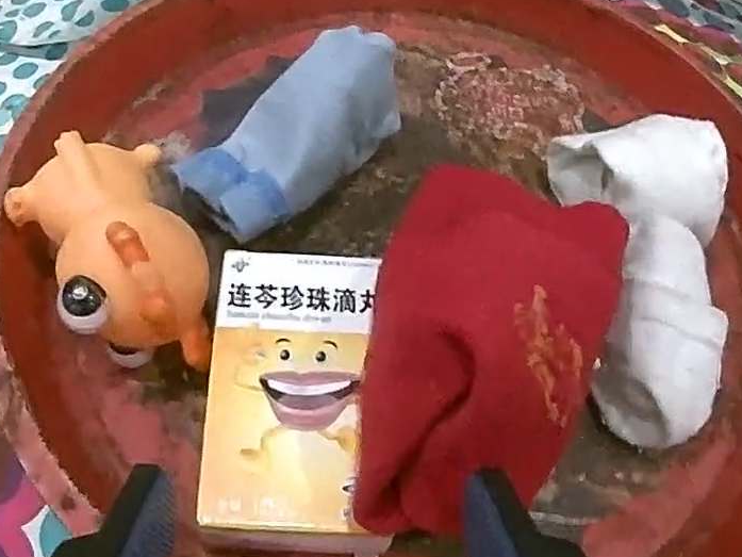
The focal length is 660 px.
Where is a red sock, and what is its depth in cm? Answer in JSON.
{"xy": [496, 291], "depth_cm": 14.1}
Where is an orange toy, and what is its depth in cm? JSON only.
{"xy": [129, 266], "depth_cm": 16.9}
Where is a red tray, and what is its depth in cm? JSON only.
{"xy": [508, 55], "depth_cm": 30.6}
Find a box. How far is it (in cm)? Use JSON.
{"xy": [277, 482], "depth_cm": 16.0}
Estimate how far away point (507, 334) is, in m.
0.135
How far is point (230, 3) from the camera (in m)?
0.284
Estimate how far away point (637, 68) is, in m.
0.282
